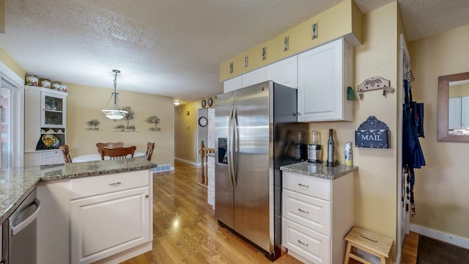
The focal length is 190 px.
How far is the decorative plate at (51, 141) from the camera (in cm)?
387.5
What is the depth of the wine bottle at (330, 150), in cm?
192.6
